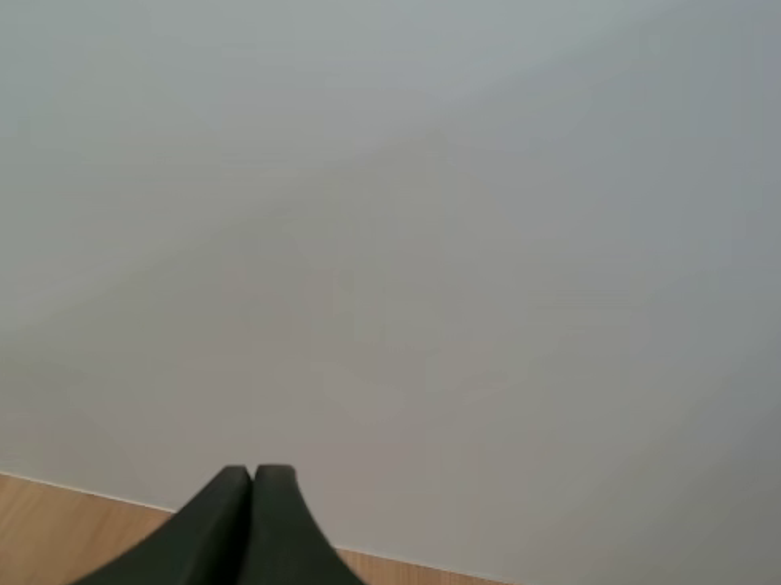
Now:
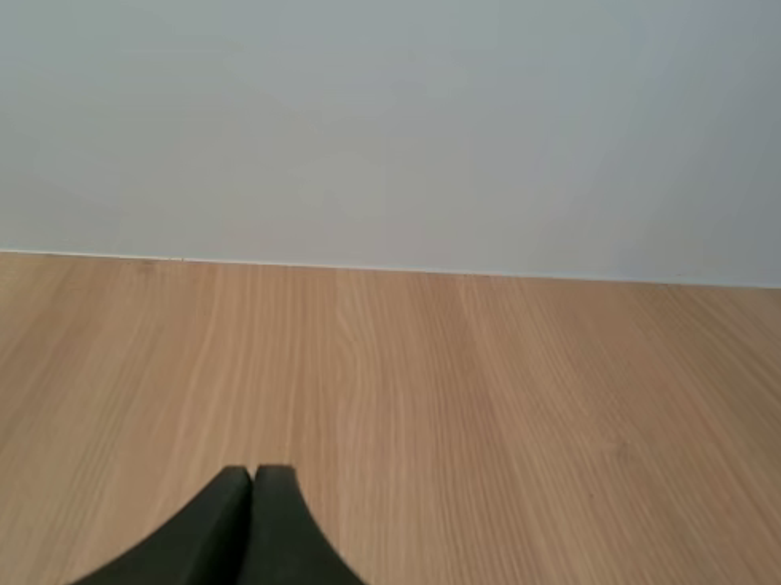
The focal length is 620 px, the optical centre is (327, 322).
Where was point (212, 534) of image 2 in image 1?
on the gripper
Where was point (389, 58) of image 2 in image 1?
[406, 403]
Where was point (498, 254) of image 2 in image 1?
[481, 560]
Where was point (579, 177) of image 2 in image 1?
[558, 513]
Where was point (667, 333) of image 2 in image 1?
out of view
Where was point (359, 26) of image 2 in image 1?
[384, 378]
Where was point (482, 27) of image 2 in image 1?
[485, 395]
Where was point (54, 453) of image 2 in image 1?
out of view
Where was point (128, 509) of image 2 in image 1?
out of view
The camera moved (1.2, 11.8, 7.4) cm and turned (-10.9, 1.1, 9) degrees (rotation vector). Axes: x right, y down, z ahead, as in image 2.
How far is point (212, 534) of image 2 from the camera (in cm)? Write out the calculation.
In image 1: it moves with the camera, so can't triangulate
Depth ≈ 8.4 cm
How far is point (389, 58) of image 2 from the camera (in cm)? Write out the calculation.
In image 1: (406, 403)
Lens distortion: small
Corrected for the turn = (406, 403) rotated by (10.9, -1.1, -9) degrees = (396, 273)
Disparity in y = 273 - 58 = 215 px
Pixels from centre = 273 - 322 = -49 px
Depth = (focal length × move down - pixels from centre × move ahead) / disparity = (620 × 11.8 - (-49) × 7.4) / 215 = (7316 - (-362.6)) / 215 = 7678.6 / 215 = 35.7 cm
